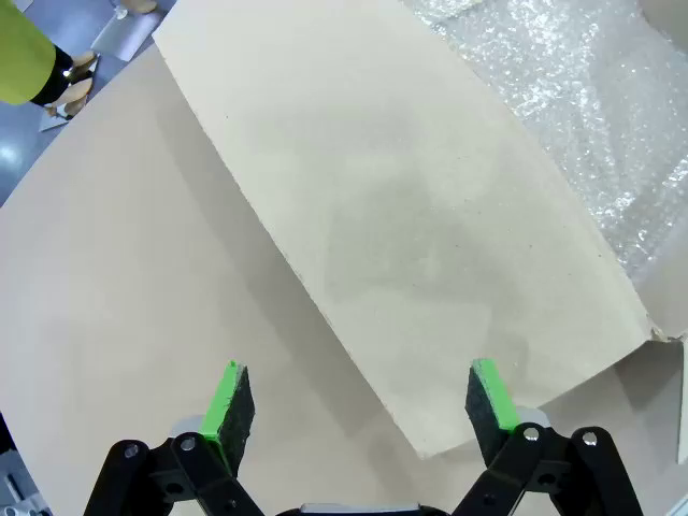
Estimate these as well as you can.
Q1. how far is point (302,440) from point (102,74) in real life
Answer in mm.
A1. 1856 mm

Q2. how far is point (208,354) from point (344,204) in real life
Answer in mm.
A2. 152 mm

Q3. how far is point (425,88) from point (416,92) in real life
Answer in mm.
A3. 4 mm

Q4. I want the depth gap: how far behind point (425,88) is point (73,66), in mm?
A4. 1046 mm

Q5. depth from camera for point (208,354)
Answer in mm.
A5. 256 mm

